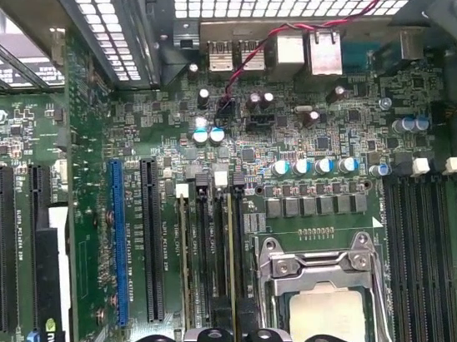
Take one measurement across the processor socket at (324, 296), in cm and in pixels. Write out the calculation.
Real size ~ 7.3 cm
Edge pixels: (259, 300), (383, 294)
Apparent size = sqrt((383 - 259)**2 + (300 - 294)**2) = 124 px
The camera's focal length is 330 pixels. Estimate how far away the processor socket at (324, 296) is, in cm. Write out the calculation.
Distance = focal length * real size / apparent size = 330 * 7.3 / 124 = 19.4 cm
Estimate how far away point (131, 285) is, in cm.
18.6
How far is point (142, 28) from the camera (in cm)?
13.1
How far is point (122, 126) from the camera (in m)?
0.191
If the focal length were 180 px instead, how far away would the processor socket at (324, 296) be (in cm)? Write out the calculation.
Distance = focal length * real size / apparent size = 180 * 7.3 / 124 = 10.6 cm
